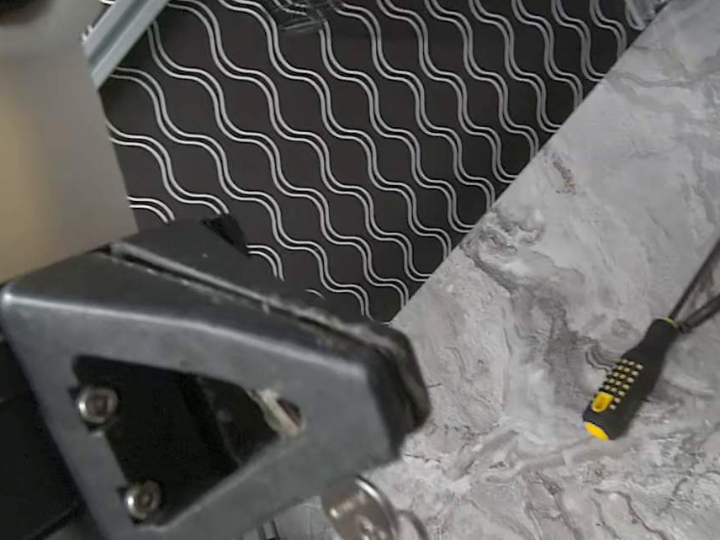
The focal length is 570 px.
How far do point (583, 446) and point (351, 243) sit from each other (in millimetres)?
375

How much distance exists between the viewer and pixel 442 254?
74.4 cm

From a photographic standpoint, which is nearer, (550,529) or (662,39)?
(550,529)

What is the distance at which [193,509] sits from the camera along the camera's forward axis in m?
0.104

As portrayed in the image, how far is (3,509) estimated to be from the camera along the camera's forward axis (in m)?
0.113

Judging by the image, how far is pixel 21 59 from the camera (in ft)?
0.412

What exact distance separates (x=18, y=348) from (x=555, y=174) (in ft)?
1.945

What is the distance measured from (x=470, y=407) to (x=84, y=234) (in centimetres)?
41.1

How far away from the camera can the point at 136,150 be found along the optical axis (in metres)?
0.582

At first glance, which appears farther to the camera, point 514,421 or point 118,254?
point 514,421

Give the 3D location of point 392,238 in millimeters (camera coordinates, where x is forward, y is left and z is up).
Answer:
(713, -39, 33)

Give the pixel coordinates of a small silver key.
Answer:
(355,509)

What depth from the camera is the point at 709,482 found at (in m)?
0.327

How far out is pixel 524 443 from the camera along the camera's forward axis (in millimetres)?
433

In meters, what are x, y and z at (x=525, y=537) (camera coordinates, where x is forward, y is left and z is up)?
(0.384, -0.118, -0.181)

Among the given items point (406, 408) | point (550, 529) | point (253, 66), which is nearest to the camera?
point (406, 408)

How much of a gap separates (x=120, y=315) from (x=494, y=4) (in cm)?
67.9

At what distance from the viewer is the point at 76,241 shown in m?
0.140
